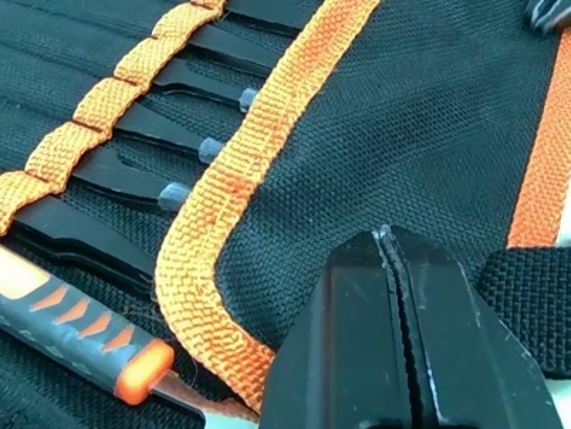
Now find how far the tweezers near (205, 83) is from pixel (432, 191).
Going straight from pixel (432, 191) to the tweezers near (205, 83) covers 2.4 inches.

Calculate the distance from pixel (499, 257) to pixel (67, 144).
A string stretched from pixel (499, 257) to pixel (67, 144) would measure 3.6 inches.

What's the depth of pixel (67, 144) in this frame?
The depth of pixel (67, 144) is 4.9 inches.

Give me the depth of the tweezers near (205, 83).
Along the camera's viewing axis, the tweezers near (205, 83) is 5.3 inches out.

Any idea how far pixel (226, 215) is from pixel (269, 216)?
The real-world distance between pixel (226, 215) and pixel (269, 216) is approximately 0.3 inches.

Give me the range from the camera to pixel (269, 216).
The range from the camera to pixel (269, 216) is 4.1 inches.

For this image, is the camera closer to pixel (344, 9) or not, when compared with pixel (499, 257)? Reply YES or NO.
NO

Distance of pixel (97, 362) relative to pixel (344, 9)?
As the crow flies, pixel (344, 9) to pixel (97, 362) is 3.6 inches.

